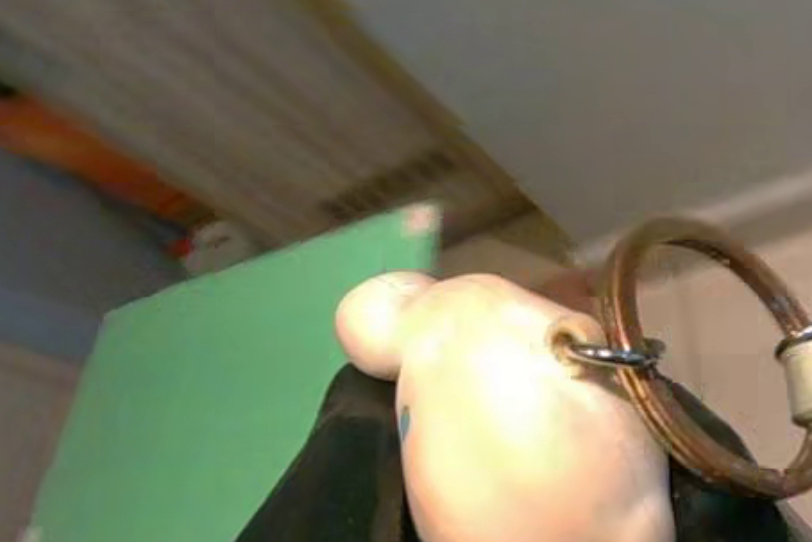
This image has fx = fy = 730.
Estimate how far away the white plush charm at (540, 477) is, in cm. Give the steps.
True size ≈ 2.3 cm
Edges: (417, 527), (649, 434)
Size in the image = √((649 - 417)² + (527 - 434)²) = 250 px
Distance from the camera = focal length × true size / size in the image = 730 × 2.3 / 250 = 6.7 cm
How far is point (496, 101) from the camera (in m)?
0.80
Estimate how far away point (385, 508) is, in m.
0.07
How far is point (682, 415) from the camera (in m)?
0.07
